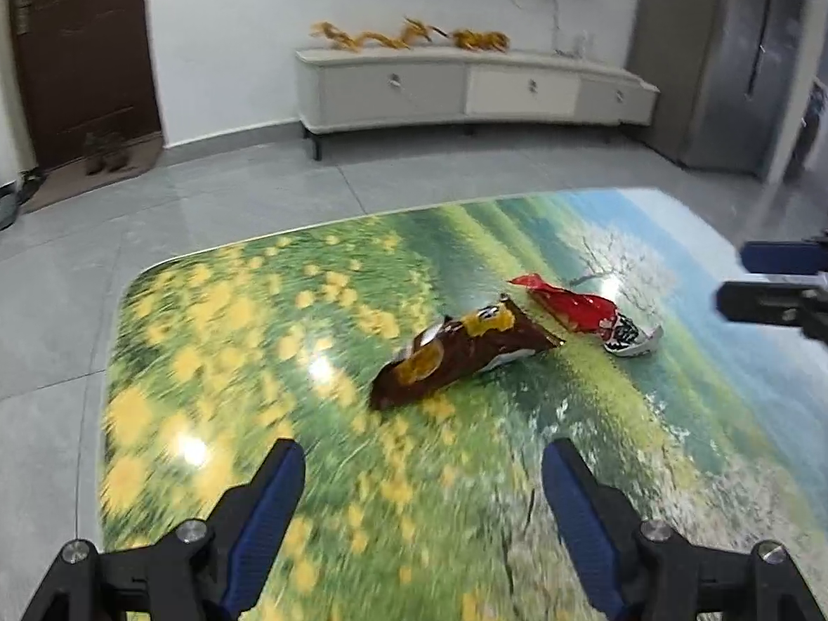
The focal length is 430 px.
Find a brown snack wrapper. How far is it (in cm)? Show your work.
Pixel: (458, 355)
Endpoints: (371, 383), (532, 320)
Size in the image = √((532 - 371)² + (383 - 320)²) = 173 px
True size ≈ 9.6 cm
Depth = focal length · true size / size in the image = 430 · 9.6 / 173 = 23.9 cm
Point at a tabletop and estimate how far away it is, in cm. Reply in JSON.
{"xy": [205, 364], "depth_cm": 23.9}
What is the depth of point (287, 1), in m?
1.284
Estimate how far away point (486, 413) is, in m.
0.229
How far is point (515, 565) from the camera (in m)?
0.170
